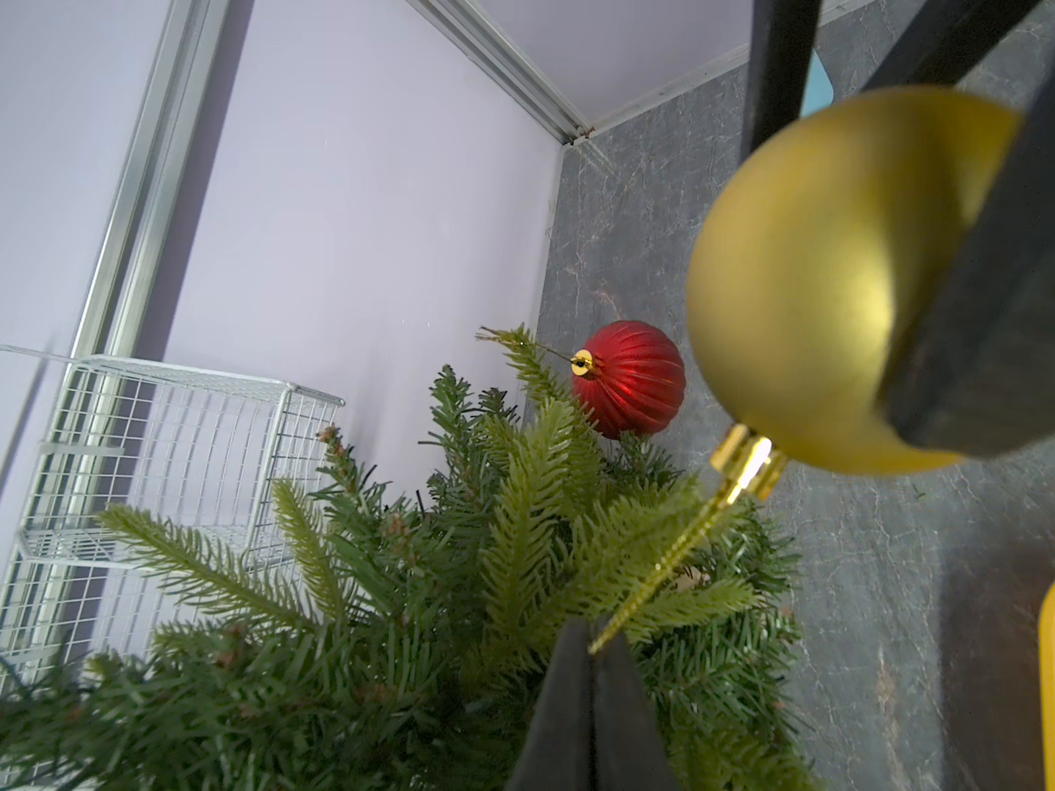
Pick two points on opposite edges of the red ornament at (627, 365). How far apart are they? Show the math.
Physical size ~ 5.0 cm
Opposite edges: (622, 321), (635, 431)
Size in the image = sqrt((635 - 622)**2 + (431 - 321)**2) = 111 px
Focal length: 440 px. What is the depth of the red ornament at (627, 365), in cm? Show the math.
Distance = focal length * physical size / size in the image = 440 * 5.0 / 111 = 19.8 cm
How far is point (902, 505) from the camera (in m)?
0.311
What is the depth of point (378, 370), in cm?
48.9
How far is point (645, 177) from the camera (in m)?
0.535
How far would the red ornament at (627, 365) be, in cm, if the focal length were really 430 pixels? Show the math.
Distance = focal length * physical size / size in the image = 430 * 5.0 / 111 = 19.4 cm
